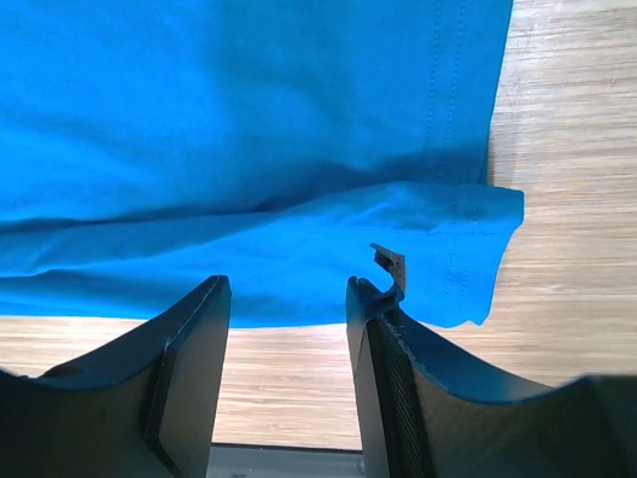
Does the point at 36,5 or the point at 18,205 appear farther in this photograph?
the point at 18,205

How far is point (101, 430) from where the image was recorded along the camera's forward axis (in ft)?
0.17

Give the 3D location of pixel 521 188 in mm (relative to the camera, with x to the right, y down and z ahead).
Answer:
(80, -20, 188)

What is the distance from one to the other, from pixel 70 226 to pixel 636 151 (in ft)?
0.78

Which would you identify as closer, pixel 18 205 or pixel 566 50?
pixel 566 50

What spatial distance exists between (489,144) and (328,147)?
0.06 metres

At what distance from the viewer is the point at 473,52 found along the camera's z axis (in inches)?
6.04

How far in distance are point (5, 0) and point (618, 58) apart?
20.2 cm

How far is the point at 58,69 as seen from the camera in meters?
0.17

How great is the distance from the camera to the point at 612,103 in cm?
16.3

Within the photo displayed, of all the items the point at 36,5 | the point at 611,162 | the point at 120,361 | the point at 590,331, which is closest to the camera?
the point at 120,361

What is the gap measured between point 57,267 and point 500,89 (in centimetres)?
19.8

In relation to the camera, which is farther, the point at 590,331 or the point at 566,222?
the point at 590,331

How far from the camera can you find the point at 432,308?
0.23 metres

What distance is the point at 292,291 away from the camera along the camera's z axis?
23.2 cm

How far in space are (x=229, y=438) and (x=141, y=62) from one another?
0.28m

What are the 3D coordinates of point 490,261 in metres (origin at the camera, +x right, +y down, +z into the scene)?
(0.072, 0.009, 0.202)

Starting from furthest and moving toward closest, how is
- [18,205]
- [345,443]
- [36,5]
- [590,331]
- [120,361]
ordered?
[345,443], [590,331], [18,205], [36,5], [120,361]

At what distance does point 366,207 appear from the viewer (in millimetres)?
183

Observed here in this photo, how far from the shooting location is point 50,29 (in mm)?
156

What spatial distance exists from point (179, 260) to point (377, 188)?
0.323 ft

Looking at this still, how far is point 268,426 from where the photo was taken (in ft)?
1.09

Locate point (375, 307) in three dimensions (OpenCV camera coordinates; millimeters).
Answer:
(14, 17, 116)
